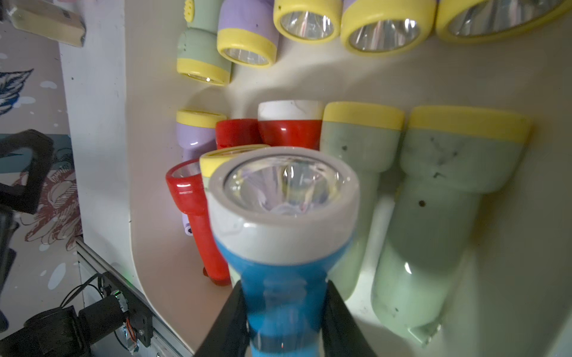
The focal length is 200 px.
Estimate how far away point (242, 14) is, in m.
0.14
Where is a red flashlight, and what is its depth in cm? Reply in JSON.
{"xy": [183, 176], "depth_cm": 16.5}
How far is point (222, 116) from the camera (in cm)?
19.7
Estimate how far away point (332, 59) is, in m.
0.15
